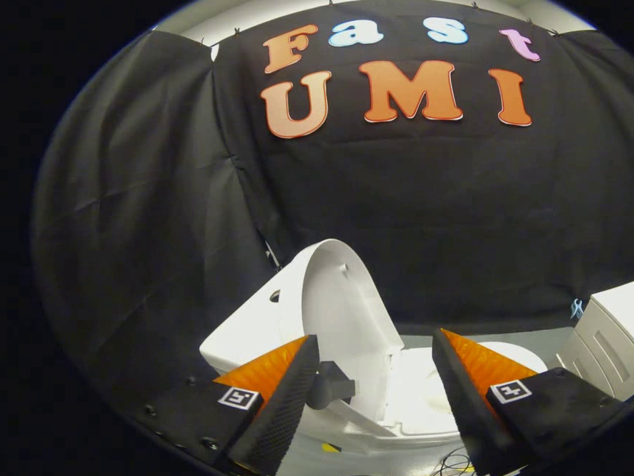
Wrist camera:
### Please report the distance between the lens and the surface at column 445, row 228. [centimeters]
roughly 90.8 cm

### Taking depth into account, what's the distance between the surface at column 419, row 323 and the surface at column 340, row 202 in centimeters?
roughly 88.1 cm

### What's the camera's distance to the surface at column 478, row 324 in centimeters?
roughly 101.4 cm

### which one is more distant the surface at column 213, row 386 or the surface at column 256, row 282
the surface at column 256, row 282

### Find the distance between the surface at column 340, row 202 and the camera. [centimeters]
roughly 105.5 cm

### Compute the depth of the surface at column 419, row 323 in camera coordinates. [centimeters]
roughly 117.4 cm

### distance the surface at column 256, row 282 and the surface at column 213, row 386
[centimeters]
roughly 113.5 cm

